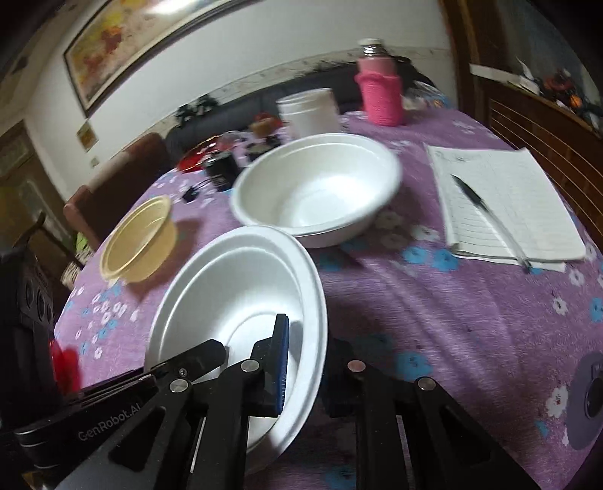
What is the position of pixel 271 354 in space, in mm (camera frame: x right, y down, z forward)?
(-11, 38, 87)

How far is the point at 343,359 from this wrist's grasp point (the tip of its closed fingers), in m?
0.049

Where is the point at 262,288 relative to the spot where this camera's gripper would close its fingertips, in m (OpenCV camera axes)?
(-0.022, -0.019, 0.012)

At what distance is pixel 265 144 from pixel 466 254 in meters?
0.288

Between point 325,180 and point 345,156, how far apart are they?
0.120ft

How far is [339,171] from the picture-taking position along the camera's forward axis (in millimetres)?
237

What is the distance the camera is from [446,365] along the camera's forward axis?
0.109 m

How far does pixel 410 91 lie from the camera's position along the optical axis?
2.590 feet

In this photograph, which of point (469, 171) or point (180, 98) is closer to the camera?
point (469, 171)

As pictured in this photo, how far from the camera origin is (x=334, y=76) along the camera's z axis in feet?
3.363

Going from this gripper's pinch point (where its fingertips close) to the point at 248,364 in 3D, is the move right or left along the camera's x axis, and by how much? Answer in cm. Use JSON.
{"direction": "left", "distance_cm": 2.0}

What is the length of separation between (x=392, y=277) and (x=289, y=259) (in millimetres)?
95

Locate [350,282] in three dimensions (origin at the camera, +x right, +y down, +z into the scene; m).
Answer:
(0.041, 0.017, 0.174)

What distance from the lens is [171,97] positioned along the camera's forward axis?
49.46 inches

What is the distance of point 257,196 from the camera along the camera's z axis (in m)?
0.229

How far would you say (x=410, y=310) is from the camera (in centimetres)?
14.2

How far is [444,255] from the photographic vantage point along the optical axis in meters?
0.160

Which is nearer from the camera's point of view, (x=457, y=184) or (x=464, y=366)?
(x=464, y=366)

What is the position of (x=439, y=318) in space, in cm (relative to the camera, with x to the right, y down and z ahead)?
(9.5, 3.9, 13.0)

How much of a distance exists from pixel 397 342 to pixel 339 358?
0.069 meters

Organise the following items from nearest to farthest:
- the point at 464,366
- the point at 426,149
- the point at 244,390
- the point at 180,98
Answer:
the point at 244,390 → the point at 464,366 → the point at 426,149 → the point at 180,98

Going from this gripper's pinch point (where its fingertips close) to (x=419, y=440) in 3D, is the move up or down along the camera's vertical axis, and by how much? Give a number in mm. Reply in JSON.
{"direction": "down", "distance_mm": 17}

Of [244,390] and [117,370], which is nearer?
[244,390]

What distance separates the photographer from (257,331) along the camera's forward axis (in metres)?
0.141

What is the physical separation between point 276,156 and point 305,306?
204 mm

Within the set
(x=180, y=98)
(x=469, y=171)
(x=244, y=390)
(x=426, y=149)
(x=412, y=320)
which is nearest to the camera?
(x=244, y=390)

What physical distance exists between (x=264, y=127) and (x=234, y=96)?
147.1 centimetres
